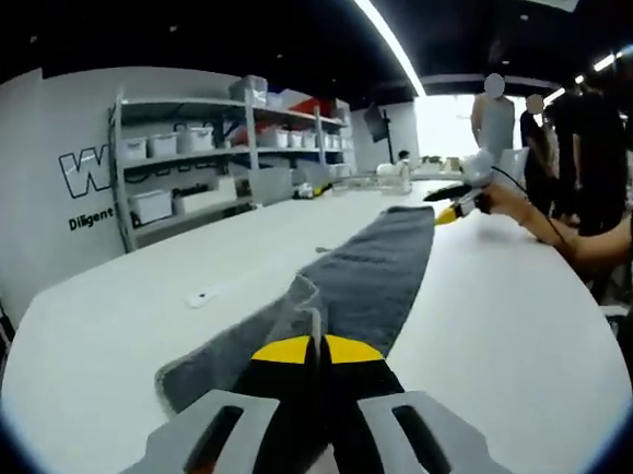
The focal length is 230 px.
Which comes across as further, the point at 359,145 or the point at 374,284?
the point at 359,145

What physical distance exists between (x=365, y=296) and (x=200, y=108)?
2650 millimetres

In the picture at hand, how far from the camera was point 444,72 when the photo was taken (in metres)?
3.763

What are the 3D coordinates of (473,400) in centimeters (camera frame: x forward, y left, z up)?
(11.3, -12.1, -12.6)

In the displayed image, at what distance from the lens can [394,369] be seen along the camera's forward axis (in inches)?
6.73

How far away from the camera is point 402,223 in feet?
1.831

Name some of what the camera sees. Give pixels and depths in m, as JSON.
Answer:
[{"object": "long grey towel", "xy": [371, 274], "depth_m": 0.337}, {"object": "white table", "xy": [506, 322], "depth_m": 0.179}]

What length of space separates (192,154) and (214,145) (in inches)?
38.14

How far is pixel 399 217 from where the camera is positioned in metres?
0.613

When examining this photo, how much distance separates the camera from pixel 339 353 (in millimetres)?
96

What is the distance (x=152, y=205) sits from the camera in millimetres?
1744

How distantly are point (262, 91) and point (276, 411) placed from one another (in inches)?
125.74

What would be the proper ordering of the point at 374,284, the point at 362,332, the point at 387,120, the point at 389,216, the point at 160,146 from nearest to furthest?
the point at 362,332, the point at 374,284, the point at 389,216, the point at 160,146, the point at 387,120

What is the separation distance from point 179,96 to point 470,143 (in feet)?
20.534

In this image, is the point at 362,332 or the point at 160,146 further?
the point at 160,146

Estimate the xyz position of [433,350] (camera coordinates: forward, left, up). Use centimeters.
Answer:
(18.1, -11.1, -10.7)

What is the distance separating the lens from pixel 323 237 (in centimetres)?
57.2

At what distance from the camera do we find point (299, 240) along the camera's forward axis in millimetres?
572
